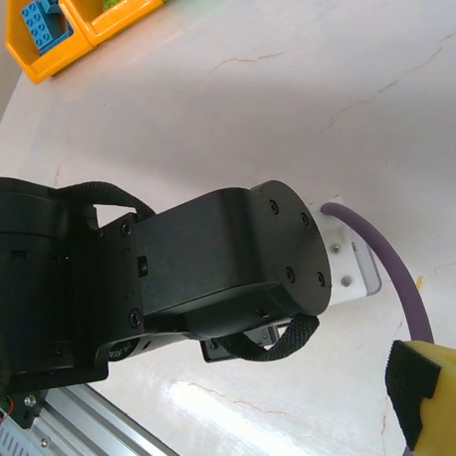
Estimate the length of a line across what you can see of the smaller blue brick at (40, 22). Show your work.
Actual span ≈ 4.5 cm
Opposite edges: (29, 29), (54, 16)
Span in pixels = √((54 - 29)² + (29 - 16)²) = 28 px
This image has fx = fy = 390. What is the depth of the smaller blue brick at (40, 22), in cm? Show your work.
Distance = focal length × actual span / span in pixels = 390 × 4.5 / 28 = 62.7 cm
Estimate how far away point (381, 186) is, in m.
0.340
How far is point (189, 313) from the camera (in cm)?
15.8
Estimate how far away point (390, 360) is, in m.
0.094
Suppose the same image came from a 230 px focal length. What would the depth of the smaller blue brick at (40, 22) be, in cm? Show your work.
Distance = focal length × actual span / span in pixels = 230 × 4.5 / 28 = 37.0 cm
